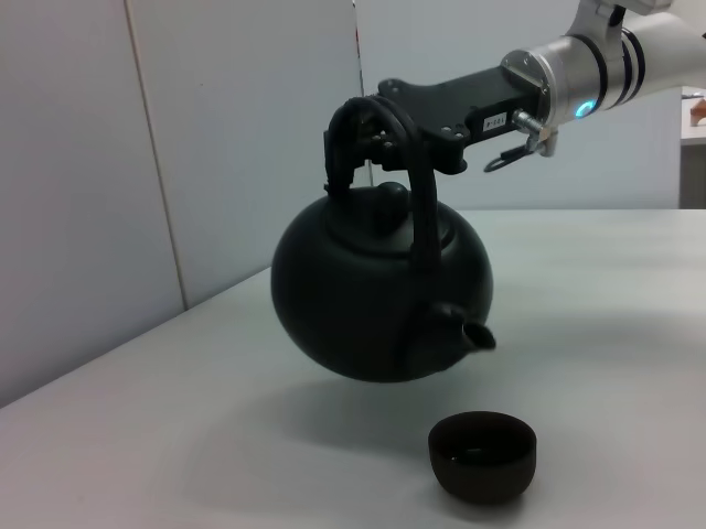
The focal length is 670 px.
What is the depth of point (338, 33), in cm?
86.9
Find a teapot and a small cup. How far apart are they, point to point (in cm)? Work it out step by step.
Teapot: pixel (381, 292), depth: about 32.9 cm
Small cup: pixel (483, 455), depth: about 34.6 cm
Offset across the image: about 10.0 cm
Depth offset = 34.6 - 32.9 = 1.7 cm
Total distance = sqrt(offset across the image^2 + depth offset^2) = sqrt(10.0^2 + 1.7^2) = 10.1 cm
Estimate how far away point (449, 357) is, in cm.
33.6
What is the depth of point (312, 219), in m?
0.36
